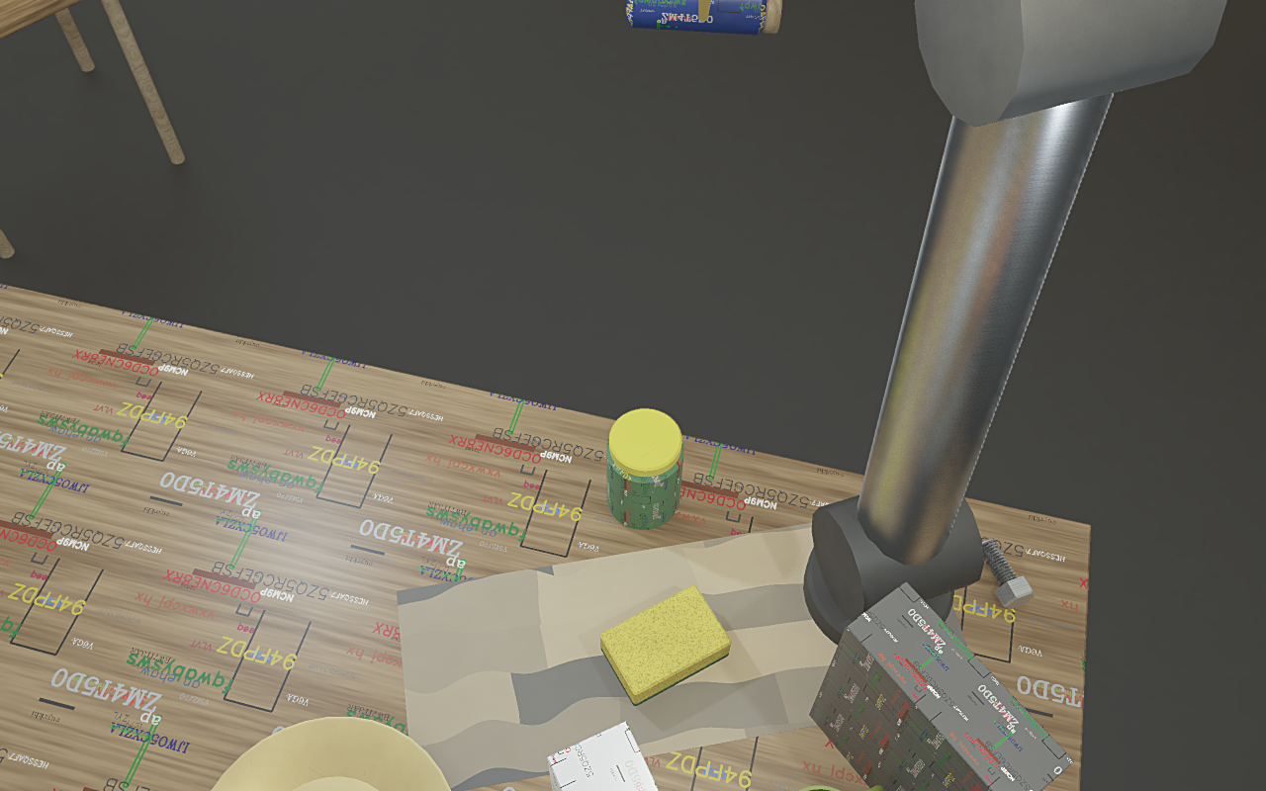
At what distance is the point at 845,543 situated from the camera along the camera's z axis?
3.351ft

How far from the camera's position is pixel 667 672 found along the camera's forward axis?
3.519 ft

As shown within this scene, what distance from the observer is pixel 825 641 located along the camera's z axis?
1.127m

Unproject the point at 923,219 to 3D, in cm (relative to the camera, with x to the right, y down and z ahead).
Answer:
(58.8, -35.6, 238.1)

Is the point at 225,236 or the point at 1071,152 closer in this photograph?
the point at 1071,152

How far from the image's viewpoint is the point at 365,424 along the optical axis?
49.45 inches

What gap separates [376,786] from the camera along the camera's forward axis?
1041mm

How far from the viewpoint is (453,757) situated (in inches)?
41.76

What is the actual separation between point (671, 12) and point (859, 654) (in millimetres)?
635

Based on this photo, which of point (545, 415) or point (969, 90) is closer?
point (969, 90)

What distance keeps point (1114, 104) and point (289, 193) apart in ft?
5.840

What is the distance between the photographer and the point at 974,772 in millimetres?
851

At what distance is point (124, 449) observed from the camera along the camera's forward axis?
4.053ft

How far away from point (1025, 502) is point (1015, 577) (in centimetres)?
93.5

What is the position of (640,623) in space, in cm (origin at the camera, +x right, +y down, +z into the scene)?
(0.7, 21.3, 109.9)

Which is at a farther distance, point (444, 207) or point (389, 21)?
point (389, 21)

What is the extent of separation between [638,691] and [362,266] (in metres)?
1.441
